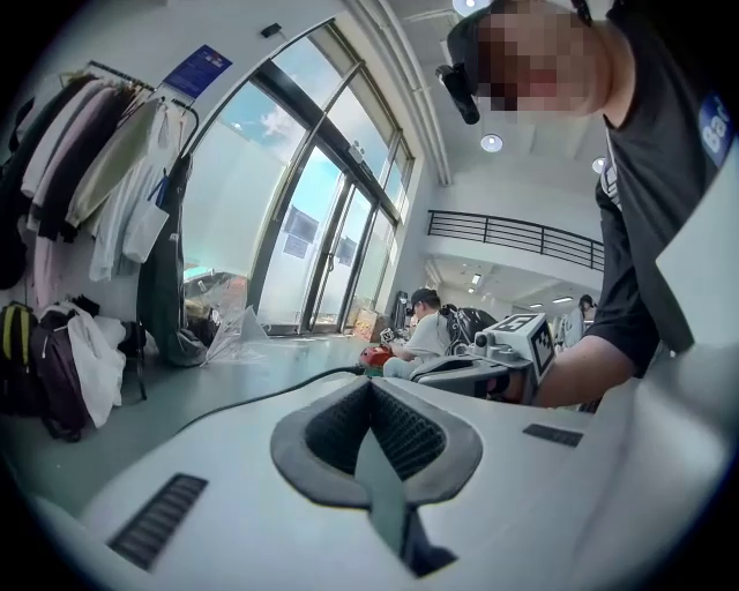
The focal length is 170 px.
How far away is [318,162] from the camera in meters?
1.79

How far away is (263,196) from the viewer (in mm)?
1449

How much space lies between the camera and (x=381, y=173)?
296.1 centimetres

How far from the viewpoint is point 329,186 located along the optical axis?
204.4 centimetres

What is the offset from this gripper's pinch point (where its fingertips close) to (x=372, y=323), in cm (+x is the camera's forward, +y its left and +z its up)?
(288.0, -2.6, -48.6)

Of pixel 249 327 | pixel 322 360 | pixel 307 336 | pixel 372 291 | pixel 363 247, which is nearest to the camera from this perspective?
pixel 249 327

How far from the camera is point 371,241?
313.4cm

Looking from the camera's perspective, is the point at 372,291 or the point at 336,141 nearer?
the point at 336,141

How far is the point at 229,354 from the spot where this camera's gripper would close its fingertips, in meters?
1.59

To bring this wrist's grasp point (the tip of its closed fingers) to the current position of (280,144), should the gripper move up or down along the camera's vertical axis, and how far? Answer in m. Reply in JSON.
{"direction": "up", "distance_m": 1.605}

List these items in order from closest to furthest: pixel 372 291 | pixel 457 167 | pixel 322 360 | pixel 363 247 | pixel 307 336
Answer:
pixel 322 360 → pixel 307 336 → pixel 363 247 → pixel 372 291 → pixel 457 167

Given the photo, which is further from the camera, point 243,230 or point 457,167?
point 457,167

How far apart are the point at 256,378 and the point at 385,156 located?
3.95m

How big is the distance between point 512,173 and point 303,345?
6.55 m

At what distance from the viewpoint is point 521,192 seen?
347.8 centimetres

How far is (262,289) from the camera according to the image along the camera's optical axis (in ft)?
5.36

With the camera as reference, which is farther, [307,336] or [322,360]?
[307,336]

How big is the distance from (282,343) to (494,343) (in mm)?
2025

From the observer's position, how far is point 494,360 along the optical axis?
0.579 ft

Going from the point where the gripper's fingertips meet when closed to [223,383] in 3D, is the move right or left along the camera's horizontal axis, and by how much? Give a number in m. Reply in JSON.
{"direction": "left", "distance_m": 0.946}

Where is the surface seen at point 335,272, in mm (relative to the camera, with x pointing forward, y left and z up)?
(2563, 523, 297)

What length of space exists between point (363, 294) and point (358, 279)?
0.40 meters

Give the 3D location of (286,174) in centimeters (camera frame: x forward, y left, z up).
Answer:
(151.1, 86.8, 123.1)

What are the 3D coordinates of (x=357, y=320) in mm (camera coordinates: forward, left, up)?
(3121, 236, -500)

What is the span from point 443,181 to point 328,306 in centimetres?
492.2

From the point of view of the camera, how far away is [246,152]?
1.15 meters

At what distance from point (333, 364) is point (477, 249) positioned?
4.21 metres
